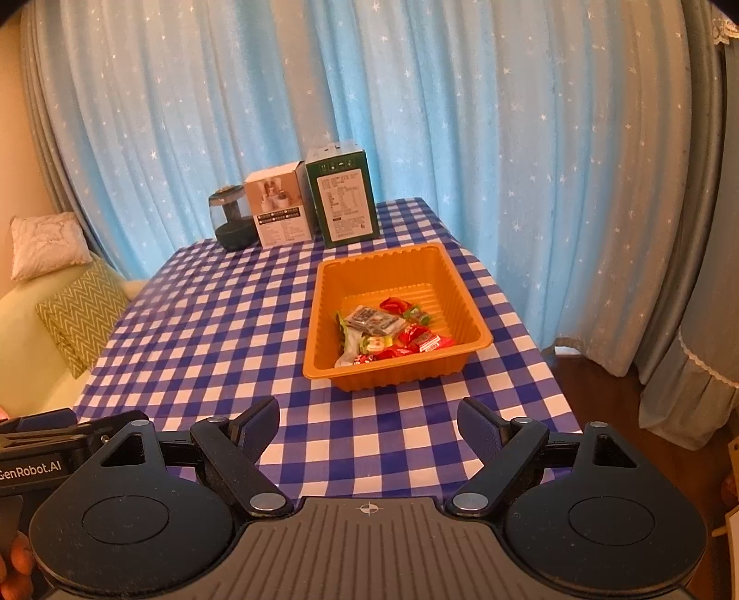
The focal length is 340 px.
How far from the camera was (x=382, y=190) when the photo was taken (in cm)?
100.5

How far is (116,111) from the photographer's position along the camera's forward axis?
0.94m

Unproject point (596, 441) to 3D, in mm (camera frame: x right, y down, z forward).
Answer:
(60, 32, 73)

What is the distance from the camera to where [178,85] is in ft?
2.81

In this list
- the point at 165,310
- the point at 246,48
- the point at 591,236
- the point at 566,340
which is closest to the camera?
the point at 165,310

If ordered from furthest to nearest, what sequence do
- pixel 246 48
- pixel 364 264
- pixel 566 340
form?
pixel 566 340 → pixel 246 48 → pixel 364 264

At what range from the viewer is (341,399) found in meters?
0.43

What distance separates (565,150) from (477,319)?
30.96 inches

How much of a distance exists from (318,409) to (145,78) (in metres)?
1.31

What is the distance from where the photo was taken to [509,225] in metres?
1.01

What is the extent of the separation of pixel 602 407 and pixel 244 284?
134.6 cm

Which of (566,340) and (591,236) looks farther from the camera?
(566,340)

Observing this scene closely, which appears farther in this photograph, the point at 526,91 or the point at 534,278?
the point at 534,278

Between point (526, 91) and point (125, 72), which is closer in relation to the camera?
point (526, 91)

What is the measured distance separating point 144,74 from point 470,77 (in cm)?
112.5

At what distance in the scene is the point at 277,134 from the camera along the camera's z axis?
3.320 ft

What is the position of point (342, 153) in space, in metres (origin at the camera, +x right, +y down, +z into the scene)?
(-0.055, -0.359, 0.685)

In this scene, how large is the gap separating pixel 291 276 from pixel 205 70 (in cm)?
82.5

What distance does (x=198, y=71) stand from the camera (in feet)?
2.71

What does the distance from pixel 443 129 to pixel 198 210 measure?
0.94m

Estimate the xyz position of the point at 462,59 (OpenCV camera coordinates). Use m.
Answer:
(0.261, -0.719, 0.732)

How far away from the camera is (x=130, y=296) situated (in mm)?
1342

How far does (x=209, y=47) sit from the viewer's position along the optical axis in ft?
2.53
